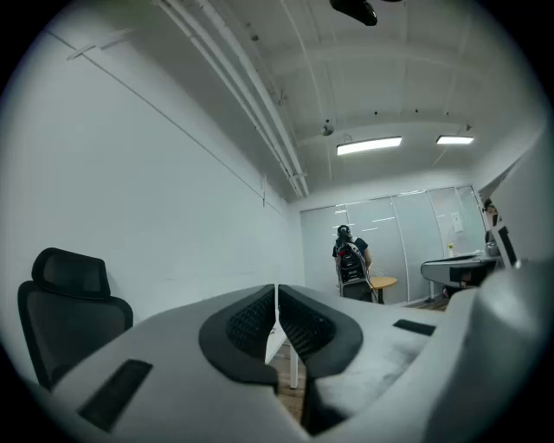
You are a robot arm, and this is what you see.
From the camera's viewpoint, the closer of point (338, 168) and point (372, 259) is point (372, 259).
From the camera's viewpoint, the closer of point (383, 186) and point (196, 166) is point (196, 166).
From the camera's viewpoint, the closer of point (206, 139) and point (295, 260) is point (206, 139).
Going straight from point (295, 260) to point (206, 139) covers 2.74m.
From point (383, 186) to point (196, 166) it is 3.70m.
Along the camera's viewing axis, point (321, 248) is 2.81m out.
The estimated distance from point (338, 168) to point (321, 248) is 2.15m.
